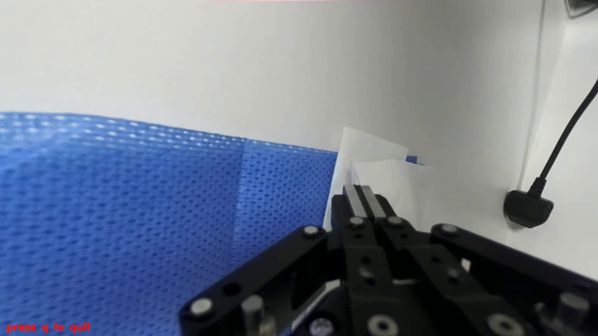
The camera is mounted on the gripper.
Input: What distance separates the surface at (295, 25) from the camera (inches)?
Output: 6.8 inches
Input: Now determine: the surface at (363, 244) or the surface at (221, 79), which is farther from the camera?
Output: the surface at (221, 79)
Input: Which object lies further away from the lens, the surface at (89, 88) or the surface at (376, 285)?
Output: the surface at (89, 88)
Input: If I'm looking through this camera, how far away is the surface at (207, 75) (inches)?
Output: 5.7 inches
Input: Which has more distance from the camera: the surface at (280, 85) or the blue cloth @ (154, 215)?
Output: the surface at (280, 85)
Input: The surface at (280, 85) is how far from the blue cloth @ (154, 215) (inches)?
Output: 3.5 inches
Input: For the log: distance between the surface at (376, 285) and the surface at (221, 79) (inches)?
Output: 4.5 inches
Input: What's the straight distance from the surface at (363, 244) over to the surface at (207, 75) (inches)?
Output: 3.9 inches
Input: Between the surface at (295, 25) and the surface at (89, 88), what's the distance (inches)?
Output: 4.2 inches
